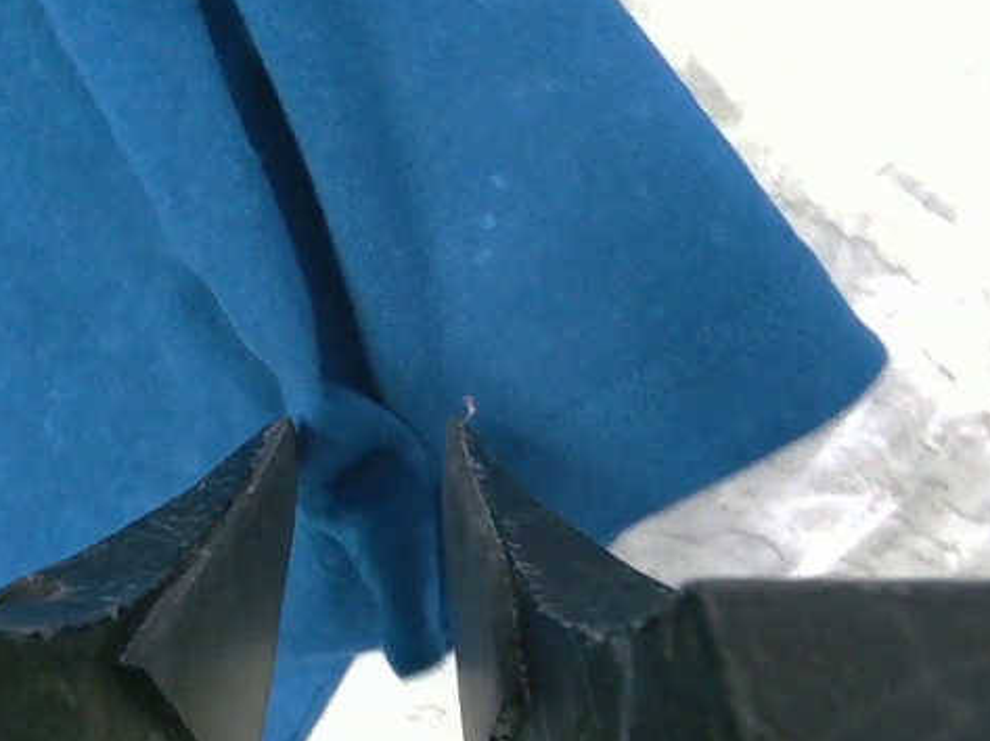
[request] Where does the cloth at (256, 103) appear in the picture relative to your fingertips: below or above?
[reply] above
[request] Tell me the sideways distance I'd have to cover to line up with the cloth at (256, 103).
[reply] left by 1.9 centimeters
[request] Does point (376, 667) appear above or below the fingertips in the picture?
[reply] below
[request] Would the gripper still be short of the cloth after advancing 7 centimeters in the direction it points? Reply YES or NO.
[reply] NO
